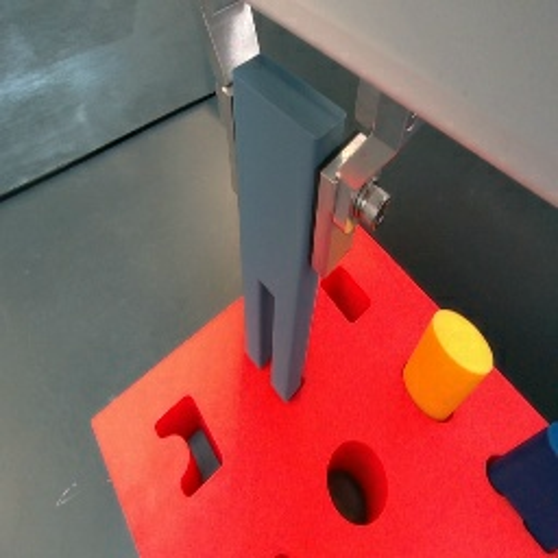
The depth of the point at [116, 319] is 302 millimeters.
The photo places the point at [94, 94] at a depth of 397 millimeters.
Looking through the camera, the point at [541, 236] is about 239 millimeters away.
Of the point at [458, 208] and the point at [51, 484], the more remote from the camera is the point at [458, 208].
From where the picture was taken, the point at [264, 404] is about 219 millimeters away.
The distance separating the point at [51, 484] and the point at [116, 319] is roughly 106 millimeters.
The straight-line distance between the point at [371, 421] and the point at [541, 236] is 159 millimeters.
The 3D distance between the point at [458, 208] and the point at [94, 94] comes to 400 millimeters.
